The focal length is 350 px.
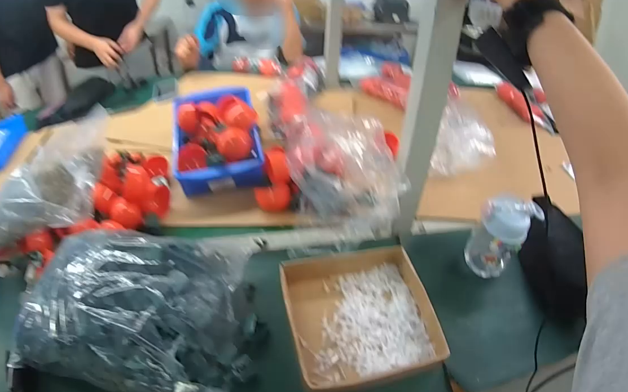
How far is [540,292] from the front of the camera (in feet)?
1.616

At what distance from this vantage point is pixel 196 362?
377 millimetres

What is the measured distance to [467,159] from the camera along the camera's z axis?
68.7 cm

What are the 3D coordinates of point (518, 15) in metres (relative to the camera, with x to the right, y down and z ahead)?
(0.174, -0.164, 0.233)

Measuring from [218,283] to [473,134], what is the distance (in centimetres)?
59.9

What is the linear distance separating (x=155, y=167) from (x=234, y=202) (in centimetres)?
21.8

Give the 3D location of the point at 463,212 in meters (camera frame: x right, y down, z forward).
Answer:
(0.345, 0.033, 0.749)

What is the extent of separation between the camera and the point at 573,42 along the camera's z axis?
188mm

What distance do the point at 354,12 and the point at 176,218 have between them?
6.277ft

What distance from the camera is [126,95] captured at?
1112 mm

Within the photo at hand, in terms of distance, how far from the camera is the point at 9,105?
3.935 feet

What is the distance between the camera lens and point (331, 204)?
59.1cm

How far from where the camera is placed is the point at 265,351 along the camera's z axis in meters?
0.430

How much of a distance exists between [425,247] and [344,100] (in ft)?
1.850

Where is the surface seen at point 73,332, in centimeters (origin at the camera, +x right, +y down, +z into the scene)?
(-29.0, 15.3, 31.7)

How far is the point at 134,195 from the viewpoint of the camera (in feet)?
1.860

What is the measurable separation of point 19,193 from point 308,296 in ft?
1.929
